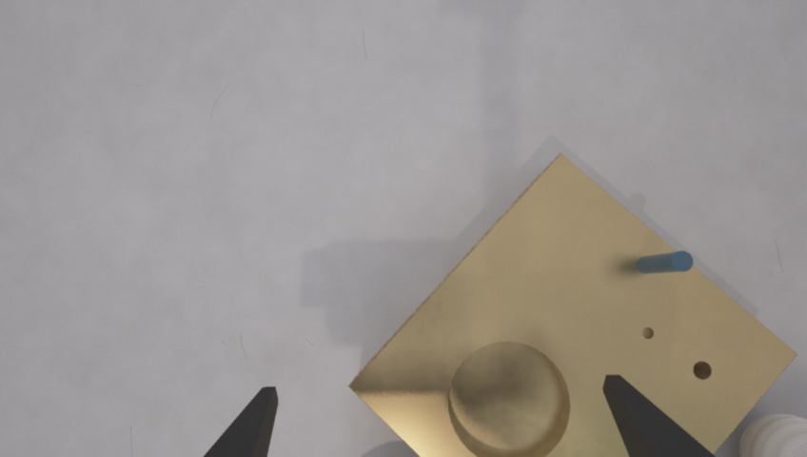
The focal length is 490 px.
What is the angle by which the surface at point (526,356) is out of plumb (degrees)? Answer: 90
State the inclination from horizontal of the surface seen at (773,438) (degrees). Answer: 65
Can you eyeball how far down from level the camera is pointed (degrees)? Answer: 83
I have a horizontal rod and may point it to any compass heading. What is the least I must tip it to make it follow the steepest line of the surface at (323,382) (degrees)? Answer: 0
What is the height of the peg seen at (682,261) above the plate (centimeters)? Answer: 3
